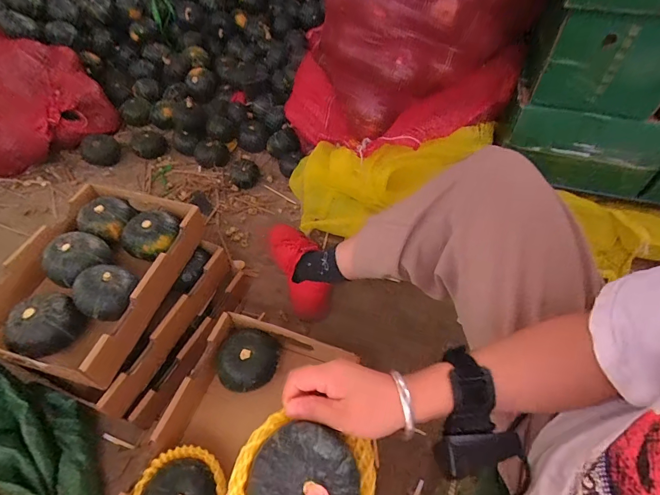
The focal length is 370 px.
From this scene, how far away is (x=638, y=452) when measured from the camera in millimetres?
205

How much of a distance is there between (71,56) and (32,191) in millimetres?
438

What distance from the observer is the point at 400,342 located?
748 millimetres

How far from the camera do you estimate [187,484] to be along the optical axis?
17.49 inches

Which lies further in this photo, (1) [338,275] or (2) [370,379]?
(1) [338,275]

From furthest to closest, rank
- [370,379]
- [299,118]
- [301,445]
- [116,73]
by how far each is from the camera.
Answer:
[116,73]
[299,118]
[370,379]
[301,445]

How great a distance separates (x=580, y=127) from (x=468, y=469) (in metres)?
0.661

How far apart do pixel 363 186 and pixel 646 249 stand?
1.829 ft

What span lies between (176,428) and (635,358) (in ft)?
1.701

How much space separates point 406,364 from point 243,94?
0.958 metres

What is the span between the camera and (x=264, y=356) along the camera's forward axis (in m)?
0.556

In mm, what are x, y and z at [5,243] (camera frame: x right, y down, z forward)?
(-765, -10, 864)

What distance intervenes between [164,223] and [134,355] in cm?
21.9

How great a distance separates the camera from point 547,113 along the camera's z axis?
66.6 cm

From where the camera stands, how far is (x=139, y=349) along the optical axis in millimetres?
545

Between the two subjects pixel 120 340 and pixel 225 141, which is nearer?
pixel 120 340

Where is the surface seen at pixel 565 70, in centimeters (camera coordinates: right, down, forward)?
(39.0, -29.4, 60.7)

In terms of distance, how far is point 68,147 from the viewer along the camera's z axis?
1.055 m

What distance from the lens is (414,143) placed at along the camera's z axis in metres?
0.697

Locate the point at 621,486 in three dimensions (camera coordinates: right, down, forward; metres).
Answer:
(0.165, 0.135, 0.208)

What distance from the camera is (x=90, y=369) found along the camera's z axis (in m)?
0.496

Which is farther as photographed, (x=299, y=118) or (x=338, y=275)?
(x=299, y=118)

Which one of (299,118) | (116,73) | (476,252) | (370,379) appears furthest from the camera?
(116,73)
